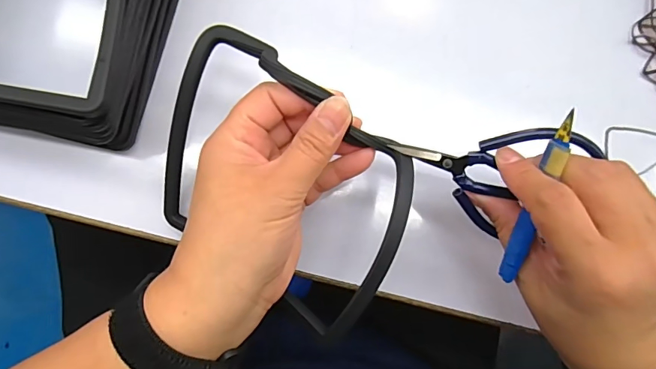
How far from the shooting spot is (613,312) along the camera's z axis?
20.4cm

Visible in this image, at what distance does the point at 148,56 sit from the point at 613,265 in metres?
0.306

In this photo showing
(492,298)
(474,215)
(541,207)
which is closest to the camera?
(541,207)

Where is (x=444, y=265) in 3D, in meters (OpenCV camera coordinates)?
(0.089, 0.062, 0.329)

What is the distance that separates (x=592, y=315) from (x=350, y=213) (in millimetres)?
168

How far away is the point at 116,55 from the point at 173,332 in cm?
16.2

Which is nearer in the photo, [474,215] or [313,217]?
[474,215]

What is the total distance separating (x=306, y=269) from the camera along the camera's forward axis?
31.8 centimetres

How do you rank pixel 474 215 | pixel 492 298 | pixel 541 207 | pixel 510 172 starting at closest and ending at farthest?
pixel 541 207, pixel 510 172, pixel 474 215, pixel 492 298

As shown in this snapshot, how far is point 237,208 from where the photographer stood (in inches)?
8.18

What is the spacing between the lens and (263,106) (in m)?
0.235

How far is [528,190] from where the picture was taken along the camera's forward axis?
0.216m

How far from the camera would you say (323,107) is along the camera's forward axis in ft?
0.738

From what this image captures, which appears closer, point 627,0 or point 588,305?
point 588,305

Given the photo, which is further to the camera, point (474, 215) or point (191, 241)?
point (474, 215)

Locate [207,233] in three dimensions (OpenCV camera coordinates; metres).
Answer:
(-0.059, 0.024, 0.212)

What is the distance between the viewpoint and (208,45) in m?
0.250

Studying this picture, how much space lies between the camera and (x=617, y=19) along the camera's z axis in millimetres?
338

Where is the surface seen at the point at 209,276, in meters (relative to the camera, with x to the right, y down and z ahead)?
(-0.056, 0.044, 0.207)

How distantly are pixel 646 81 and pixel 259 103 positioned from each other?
300 mm

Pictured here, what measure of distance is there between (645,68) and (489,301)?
0.711 ft

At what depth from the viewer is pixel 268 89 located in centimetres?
23.7
